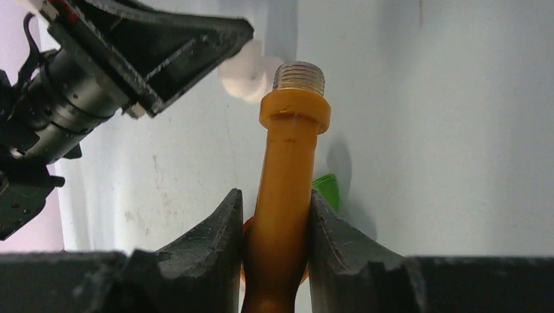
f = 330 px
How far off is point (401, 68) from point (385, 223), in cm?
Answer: approx. 11.2 centimeters
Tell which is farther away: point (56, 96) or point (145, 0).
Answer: point (145, 0)
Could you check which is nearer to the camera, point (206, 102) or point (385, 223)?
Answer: point (385, 223)
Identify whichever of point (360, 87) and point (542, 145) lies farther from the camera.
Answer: point (360, 87)
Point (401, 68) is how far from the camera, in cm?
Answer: approx. 22.1 centimeters
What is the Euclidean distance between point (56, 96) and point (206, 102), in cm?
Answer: approx. 15.5 centimeters
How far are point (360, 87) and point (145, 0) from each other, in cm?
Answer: approx. 33.8 centimeters
